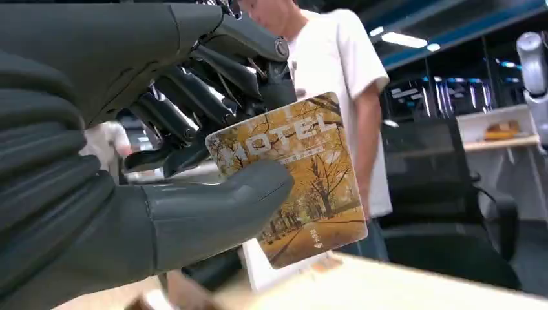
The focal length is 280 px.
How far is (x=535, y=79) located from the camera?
1.38 m

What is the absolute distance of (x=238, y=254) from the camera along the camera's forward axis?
0.60 metres

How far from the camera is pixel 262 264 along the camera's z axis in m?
0.52
